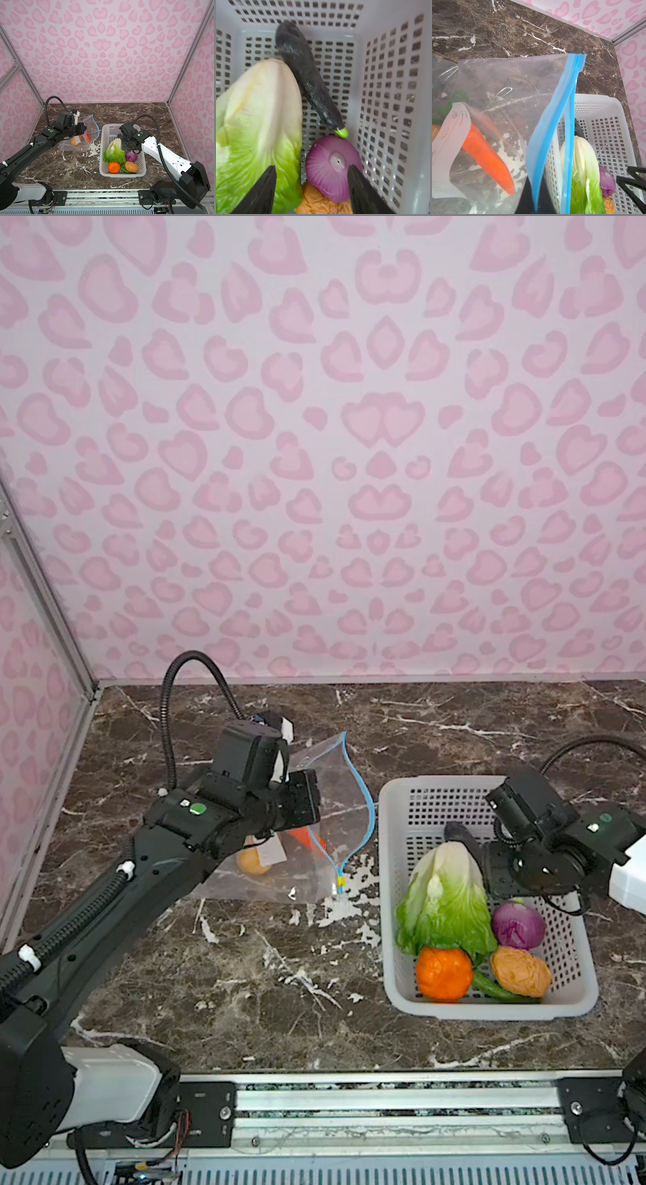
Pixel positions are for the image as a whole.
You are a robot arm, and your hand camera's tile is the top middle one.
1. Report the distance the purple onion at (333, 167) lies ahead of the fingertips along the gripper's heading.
39 mm
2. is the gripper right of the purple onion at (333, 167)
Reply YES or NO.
NO
